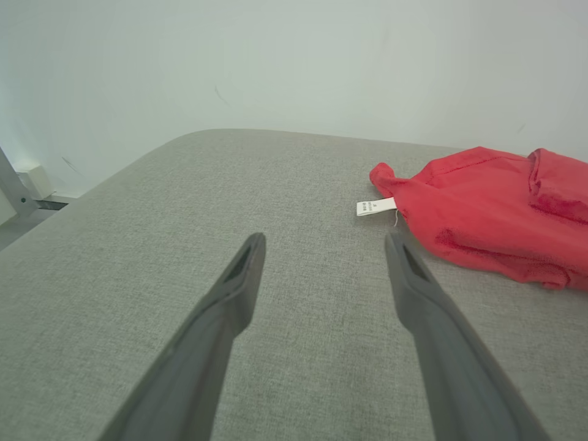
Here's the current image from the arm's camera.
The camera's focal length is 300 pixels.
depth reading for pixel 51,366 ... 7.4 inches
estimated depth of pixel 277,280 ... 8.7 inches
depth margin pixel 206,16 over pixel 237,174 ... 8.7 inches
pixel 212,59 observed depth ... 24.1 inches
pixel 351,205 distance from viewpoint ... 11.2 inches
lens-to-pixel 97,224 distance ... 11.5 inches
